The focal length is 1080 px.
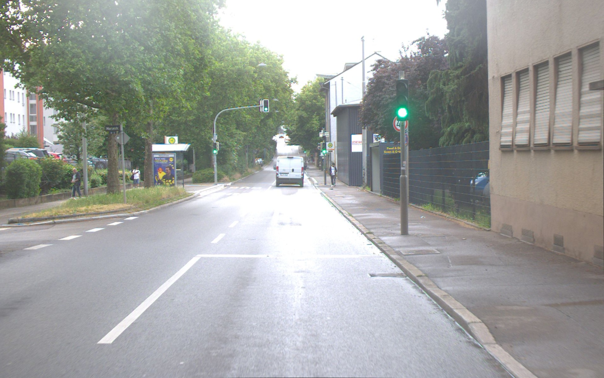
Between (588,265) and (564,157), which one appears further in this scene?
(564,157)

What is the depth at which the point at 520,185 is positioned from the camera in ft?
67.2

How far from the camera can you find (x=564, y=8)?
54.7 feet

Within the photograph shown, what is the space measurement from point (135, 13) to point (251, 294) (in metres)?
26.2

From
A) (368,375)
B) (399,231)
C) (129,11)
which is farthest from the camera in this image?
(129,11)

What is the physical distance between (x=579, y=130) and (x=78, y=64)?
23027 mm

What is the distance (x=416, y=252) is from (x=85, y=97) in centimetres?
2332

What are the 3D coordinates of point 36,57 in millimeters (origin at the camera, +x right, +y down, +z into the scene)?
(-9607, -4618, 39319)

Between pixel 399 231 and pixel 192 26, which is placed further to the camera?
pixel 192 26

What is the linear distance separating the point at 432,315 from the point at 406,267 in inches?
208

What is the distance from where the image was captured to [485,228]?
23.5 metres

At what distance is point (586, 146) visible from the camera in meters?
15.6

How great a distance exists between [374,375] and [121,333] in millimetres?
2817

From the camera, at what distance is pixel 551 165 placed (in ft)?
58.9

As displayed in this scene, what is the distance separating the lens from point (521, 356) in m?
8.87

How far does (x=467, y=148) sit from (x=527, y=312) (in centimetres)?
1699

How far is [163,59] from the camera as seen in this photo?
129 ft

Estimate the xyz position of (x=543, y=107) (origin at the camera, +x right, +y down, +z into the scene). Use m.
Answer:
(4.16, -1.32, 18.42)

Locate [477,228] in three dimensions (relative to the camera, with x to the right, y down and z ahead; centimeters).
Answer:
(396, 97, 2406)

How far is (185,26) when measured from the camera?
42.4m

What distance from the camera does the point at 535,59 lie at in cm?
1881

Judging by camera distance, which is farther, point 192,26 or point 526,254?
point 192,26

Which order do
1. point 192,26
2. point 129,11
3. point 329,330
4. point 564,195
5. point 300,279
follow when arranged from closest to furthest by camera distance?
point 329,330, point 300,279, point 564,195, point 129,11, point 192,26
